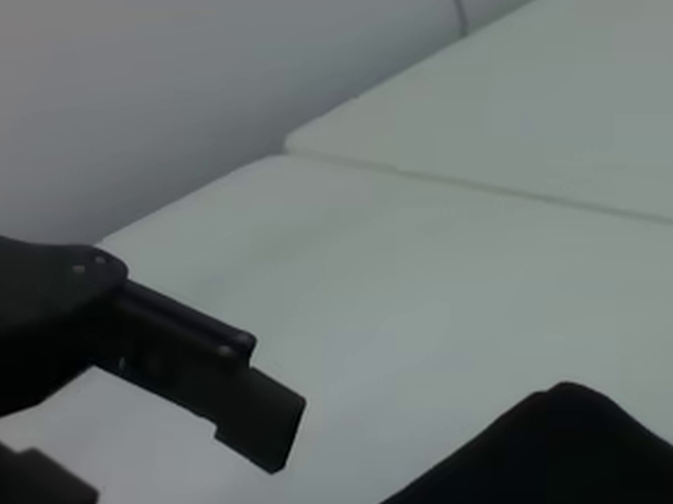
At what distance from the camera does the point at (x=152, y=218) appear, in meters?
Approx. 0.854 meters

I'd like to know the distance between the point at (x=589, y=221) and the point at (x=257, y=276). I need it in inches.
Approx. 7.0 inches

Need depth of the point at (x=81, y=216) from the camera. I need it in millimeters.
Approx. 872 millimeters

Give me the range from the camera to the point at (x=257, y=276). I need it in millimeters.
Approx. 708 millimeters

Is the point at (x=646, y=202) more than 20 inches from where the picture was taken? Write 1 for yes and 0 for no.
1

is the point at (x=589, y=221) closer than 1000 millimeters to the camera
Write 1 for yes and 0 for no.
1

